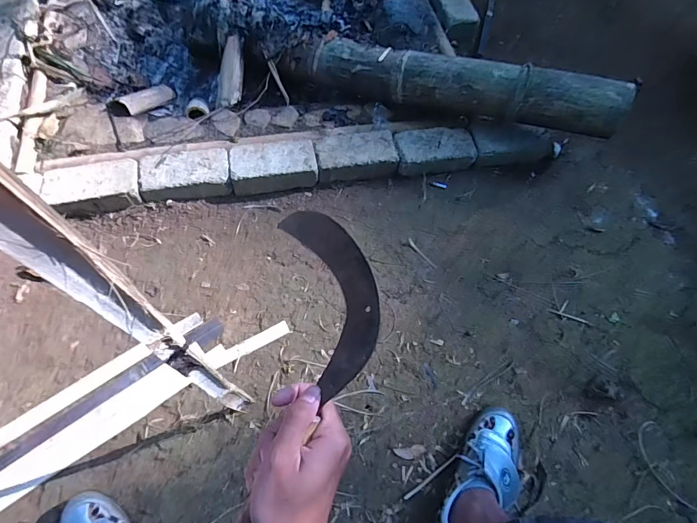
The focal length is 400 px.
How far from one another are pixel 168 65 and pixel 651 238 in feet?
4.758

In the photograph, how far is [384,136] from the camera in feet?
3.445

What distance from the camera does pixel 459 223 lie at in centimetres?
101.6

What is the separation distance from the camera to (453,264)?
96.0 centimetres

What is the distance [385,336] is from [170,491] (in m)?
0.485

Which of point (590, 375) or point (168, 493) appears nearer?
point (168, 493)

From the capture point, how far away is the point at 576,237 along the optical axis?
1.027 metres

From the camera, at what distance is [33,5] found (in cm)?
119.6

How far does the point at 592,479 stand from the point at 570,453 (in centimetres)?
5.0

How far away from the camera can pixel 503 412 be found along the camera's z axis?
76.3 centimetres

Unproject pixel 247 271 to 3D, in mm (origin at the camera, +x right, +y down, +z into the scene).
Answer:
(-235, 24, 921)

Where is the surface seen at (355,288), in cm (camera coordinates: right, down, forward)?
(0.5, 2.1, 31.9)

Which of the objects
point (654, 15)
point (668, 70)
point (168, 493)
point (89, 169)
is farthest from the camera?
point (654, 15)

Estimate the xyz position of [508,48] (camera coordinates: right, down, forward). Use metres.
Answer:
(0.524, -0.702, 1.346)

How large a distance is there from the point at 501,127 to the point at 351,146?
0.425m

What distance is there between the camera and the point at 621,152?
116.0 cm

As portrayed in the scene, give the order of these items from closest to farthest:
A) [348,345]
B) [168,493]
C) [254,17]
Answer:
[348,345] → [168,493] → [254,17]

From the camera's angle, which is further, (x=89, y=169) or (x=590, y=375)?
(x=89, y=169)

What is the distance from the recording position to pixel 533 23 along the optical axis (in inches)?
55.58

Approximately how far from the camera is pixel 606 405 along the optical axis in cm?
80.6

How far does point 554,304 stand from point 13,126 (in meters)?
1.375

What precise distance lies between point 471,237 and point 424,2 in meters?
0.860

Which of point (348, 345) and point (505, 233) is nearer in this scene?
point (348, 345)
